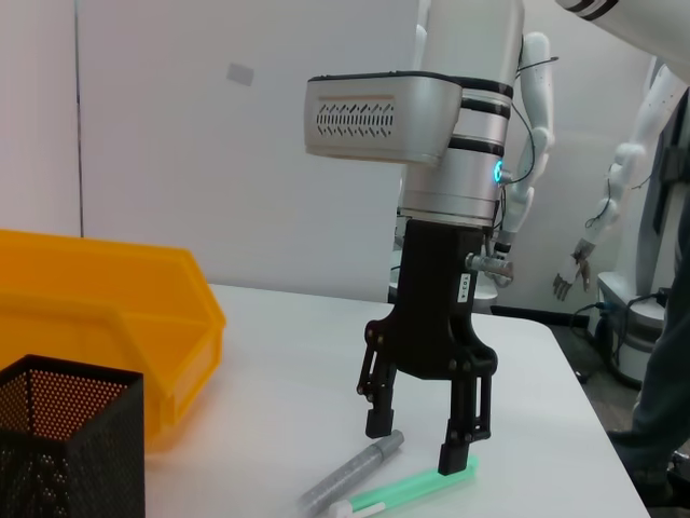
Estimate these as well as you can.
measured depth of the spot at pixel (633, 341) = 247.9 centimetres
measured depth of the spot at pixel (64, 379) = 36.7 centimetres
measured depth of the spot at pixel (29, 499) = 30.2 centimetres
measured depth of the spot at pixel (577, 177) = 275.8 centimetres
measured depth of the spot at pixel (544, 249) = 287.5 centimetres
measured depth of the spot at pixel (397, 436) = 49.9 centimetres
